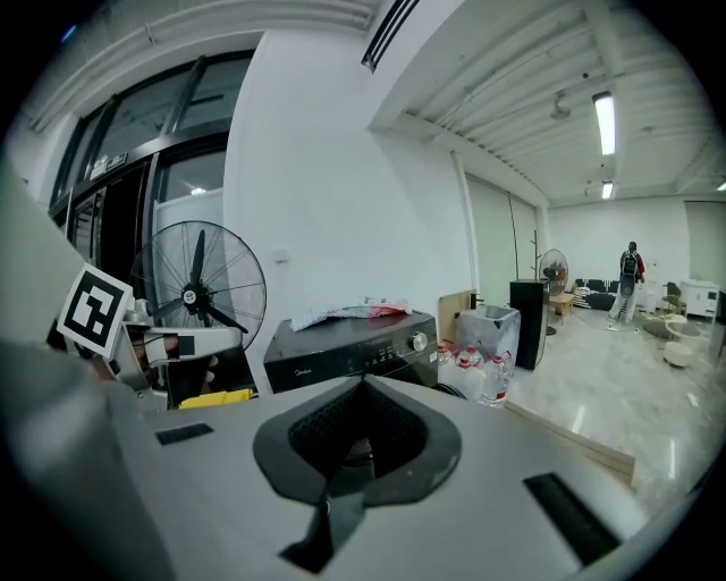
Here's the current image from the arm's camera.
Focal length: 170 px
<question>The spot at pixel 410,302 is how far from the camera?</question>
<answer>about 143.7 cm</answer>
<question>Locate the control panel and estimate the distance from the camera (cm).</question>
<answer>359,354, 48.7 cm</answer>
